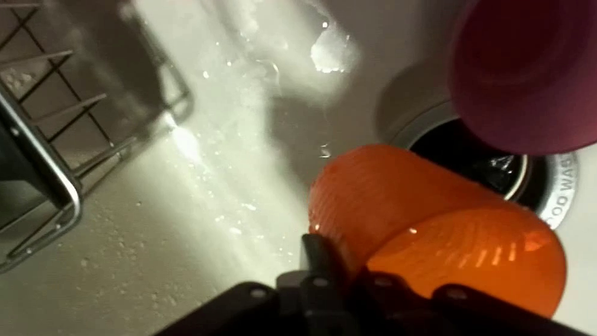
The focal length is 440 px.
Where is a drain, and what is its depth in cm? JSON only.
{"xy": [533, 180], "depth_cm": 26.1}
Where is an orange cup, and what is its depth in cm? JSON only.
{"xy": [413, 222], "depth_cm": 13.3}
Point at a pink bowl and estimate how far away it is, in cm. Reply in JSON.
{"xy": [539, 49], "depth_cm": 22.7}
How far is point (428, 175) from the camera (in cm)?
15.7
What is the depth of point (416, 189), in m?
0.15
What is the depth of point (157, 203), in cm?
29.6
